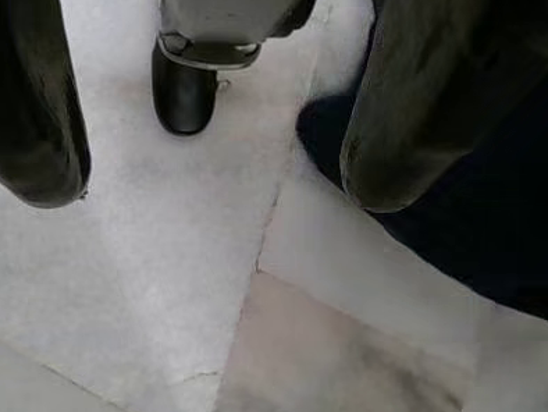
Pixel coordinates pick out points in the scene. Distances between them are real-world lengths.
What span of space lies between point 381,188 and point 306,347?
0.549 meters

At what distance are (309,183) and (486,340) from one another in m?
0.280

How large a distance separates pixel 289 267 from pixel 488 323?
0.807 ft

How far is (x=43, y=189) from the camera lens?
85 millimetres

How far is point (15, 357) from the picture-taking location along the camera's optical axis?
1.859 feet

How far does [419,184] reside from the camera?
9.6cm

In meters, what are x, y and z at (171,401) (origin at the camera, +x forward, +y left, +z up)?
(0.592, 0.112, -0.215)

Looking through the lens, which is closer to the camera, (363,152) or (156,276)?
(363,152)

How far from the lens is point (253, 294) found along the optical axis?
611 millimetres

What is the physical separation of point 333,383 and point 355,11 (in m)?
0.412

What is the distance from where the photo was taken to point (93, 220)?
58.6cm

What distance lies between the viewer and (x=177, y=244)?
598 millimetres

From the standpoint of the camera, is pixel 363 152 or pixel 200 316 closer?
pixel 363 152

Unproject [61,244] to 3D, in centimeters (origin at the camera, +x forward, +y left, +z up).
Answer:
(58.1, 23.0, -4.1)

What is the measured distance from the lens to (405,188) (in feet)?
0.316

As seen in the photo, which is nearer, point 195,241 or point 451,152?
point 451,152

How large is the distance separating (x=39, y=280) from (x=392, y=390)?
0.417 metres

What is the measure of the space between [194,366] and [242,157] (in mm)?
235

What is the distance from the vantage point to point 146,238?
0.593m

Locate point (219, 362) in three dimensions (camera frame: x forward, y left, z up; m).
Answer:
(0.603, 0.060, -0.173)

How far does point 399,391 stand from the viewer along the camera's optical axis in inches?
25.44
